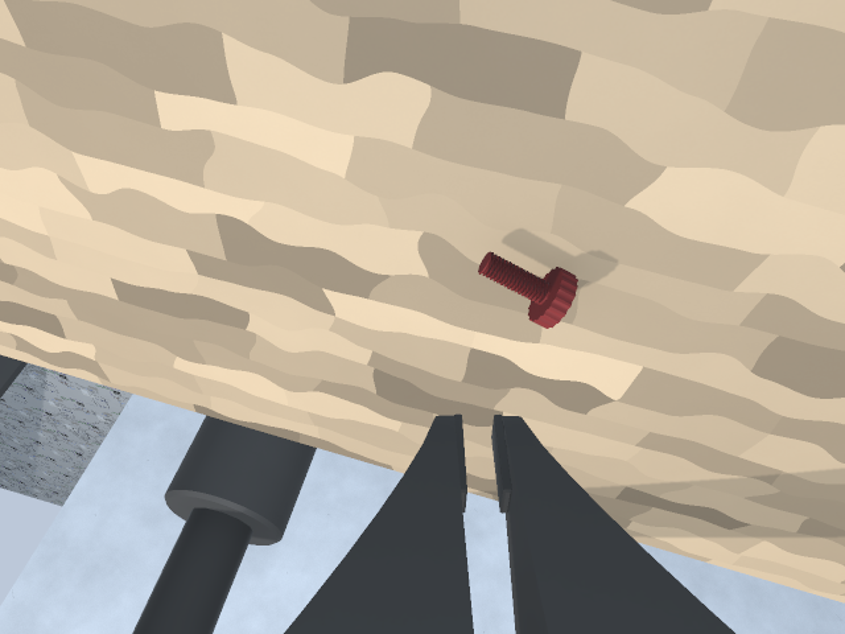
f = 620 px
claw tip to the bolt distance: 9.8 centimetres.
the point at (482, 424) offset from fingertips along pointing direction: 12.5 centimetres.
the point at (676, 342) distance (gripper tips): 13.6 centimetres.
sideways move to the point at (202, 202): 8.5 centimetres to the left.
